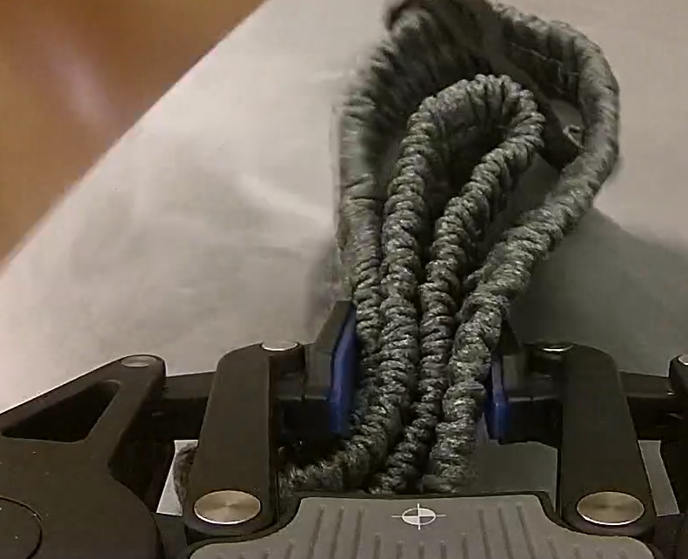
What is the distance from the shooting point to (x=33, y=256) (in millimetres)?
446

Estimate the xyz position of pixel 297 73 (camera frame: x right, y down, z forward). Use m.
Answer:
(-0.035, -0.146, 0.449)

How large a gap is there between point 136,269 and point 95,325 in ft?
0.146

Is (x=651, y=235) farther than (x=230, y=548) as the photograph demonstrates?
Yes

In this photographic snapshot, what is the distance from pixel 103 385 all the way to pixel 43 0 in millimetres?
2596

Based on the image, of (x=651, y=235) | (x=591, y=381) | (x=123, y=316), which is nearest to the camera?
(x=591, y=381)

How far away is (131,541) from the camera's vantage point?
5.9cm

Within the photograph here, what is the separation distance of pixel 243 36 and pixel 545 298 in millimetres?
346

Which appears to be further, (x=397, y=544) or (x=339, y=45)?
(x=339, y=45)

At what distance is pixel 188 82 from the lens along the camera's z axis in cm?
49.4

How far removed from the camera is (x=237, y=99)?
456 millimetres

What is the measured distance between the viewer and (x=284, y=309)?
0.342 m

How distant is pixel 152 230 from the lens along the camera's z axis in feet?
1.354

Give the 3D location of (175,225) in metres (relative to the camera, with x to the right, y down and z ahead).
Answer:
(-0.109, -0.033, 0.407)

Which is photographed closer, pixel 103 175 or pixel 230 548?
pixel 230 548

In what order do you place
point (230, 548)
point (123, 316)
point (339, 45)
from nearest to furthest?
point (230, 548)
point (123, 316)
point (339, 45)

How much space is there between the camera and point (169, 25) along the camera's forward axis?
1.635 m

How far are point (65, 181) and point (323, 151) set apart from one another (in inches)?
48.29

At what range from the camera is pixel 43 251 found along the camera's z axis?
0.446 m

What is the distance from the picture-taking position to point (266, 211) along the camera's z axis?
1.264 feet

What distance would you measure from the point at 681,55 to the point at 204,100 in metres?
0.338

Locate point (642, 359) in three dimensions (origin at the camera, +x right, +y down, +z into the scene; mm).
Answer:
(127, 37, 258)

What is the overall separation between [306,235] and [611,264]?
0.166 meters
